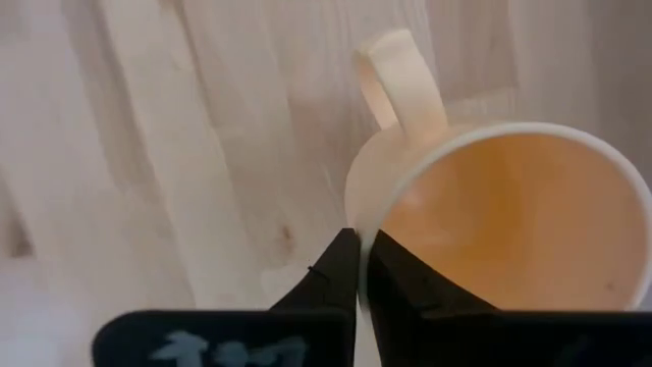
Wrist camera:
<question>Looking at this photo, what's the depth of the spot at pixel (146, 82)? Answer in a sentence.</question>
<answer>Measured from the camera, the spot at pixel (146, 82) is 199 millimeters away.</answer>
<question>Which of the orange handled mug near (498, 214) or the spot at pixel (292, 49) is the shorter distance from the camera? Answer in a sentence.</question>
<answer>The nearer to the camera, of the orange handled mug near (498, 214) and the spot at pixel (292, 49), is the orange handled mug near (498, 214).</answer>
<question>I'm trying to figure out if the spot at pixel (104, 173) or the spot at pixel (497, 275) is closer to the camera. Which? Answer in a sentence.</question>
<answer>For the spot at pixel (104, 173) versus the spot at pixel (497, 275), closer to the camera is the spot at pixel (497, 275).</answer>
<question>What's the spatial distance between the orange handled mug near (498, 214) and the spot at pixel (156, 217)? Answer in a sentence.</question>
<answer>In the real scene, the orange handled mug near (498, 214) and the spot at pixel (156, 217) are separated by 200 millimeters, point to point.</answer>
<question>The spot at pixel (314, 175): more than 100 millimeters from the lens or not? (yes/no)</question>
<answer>Yes.</answer>
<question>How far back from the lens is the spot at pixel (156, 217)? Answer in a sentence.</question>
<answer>From where the picture was taken, the spot at pixel (156, 217) is about 213 millimeters away.</answer>
